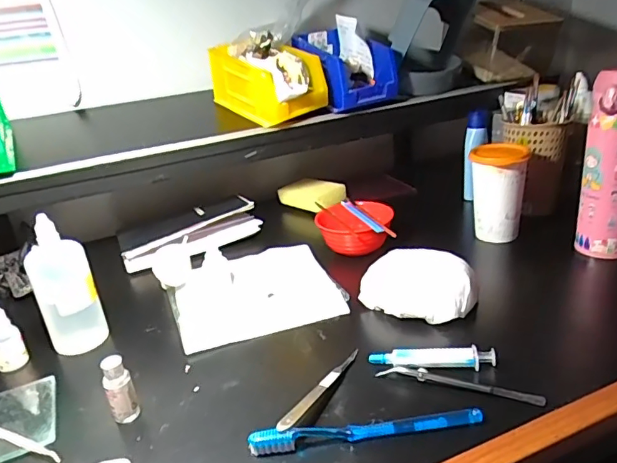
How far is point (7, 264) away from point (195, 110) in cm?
36.4

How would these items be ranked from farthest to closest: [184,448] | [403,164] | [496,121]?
[403,164] > [496,121] > [184,448]

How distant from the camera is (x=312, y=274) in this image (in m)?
0.638

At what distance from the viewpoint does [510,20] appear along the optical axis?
2.528 ft

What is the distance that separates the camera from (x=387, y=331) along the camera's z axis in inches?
21.90

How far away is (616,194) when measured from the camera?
22.69 inches

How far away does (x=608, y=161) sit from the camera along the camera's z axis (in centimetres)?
56.5

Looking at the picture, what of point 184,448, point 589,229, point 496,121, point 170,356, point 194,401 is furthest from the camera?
point 496,121

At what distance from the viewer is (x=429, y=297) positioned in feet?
1.761

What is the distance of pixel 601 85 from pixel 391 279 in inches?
12.27

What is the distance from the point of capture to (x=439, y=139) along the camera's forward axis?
879 mm

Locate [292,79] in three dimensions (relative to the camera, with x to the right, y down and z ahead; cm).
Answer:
(-2.2, -21.3, 69.8)

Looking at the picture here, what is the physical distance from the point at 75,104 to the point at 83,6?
0.156 meters

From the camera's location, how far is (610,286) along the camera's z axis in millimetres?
604

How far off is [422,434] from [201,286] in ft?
1.141

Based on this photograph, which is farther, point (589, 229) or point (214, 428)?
point (589, 229)

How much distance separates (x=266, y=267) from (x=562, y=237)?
0.402 metres

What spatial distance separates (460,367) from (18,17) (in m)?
0.750

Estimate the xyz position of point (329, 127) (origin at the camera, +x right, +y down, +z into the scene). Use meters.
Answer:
(0.032, -0.156, 0.747)

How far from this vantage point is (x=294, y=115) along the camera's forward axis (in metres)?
0.710

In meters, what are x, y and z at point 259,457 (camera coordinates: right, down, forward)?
(-0.040, 0.181, 0.401)

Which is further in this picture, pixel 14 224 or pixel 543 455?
pixel 14 224
